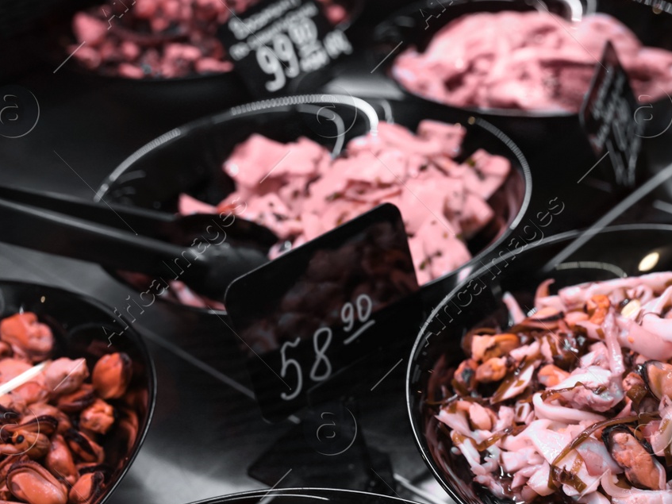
**Question:** The black chalkboard price tag at 324,308 from the serving tong at 93,230, distance?
**Answer:** 12.9 cm

**Question:** So which is further, the point at 70,73 or the black chalkboard price tag at 324,308?
**Answer:** the point at 70,73

**Question:** Please report the distance between the lens and the serving tong at 93,230.
**Answer:** 59.8 cm

**Question:** depth from camera for the point at 298,307
**Answer:** 55.7 cm

